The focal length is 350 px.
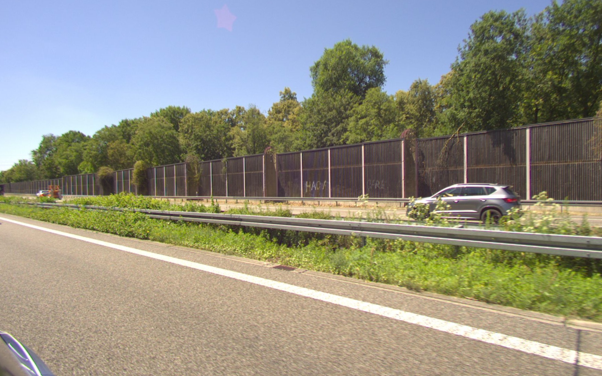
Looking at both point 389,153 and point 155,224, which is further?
point 389,153

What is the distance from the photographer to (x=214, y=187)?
151 feet

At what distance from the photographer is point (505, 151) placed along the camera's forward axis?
23.2 metres

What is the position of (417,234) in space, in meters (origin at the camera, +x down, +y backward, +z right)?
(0.85, -6.52, 2.20)

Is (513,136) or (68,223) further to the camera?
(513,136)

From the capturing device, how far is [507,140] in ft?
75.5

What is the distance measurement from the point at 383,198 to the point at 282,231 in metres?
20.7

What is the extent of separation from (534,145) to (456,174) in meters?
5.28

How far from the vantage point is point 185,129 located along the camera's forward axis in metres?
80.1

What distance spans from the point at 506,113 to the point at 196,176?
126ft

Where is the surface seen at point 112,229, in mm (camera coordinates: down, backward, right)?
(1464, -12663, -6829)

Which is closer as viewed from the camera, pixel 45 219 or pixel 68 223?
pixel 68 223

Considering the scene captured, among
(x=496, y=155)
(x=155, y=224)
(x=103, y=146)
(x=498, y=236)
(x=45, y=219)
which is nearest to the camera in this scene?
(x=498, y=236)

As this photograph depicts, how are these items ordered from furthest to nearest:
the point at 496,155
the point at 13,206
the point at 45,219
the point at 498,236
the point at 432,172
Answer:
the point at 13,206 → the point at 432,172 → the point at 496,155 → the point at 45,219 → the point at 498,236

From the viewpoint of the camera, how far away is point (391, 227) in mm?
6743

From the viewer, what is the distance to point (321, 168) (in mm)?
33682

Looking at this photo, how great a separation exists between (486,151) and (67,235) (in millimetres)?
24537

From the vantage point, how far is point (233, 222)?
10.1 meters

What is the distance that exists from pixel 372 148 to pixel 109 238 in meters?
22.3

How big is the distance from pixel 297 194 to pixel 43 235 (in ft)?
83.9

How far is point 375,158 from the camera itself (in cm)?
2904

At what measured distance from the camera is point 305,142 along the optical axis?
50.1 meters

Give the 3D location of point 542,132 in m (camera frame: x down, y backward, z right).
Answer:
(-3.40, -21.51, 15.14)
